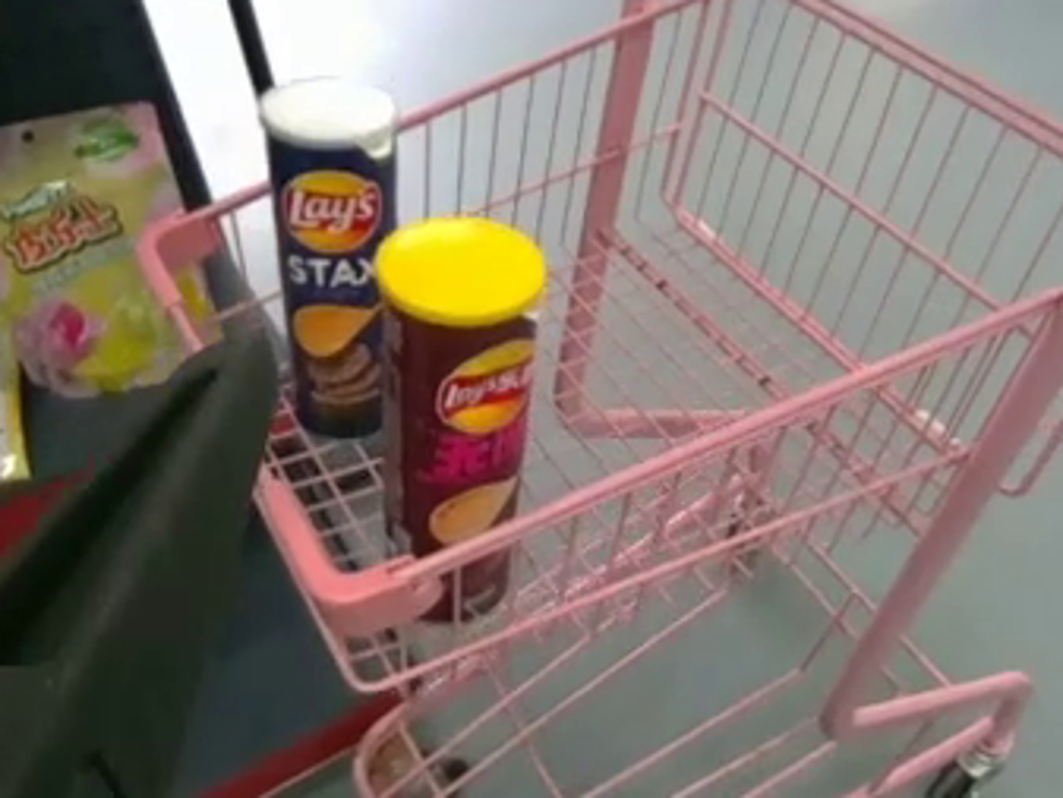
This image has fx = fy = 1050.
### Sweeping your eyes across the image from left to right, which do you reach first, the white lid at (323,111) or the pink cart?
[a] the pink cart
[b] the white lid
[b]

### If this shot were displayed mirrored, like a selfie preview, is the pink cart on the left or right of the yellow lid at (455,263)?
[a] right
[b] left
[b]

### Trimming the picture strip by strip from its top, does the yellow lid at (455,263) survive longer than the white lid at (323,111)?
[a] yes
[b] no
[a]

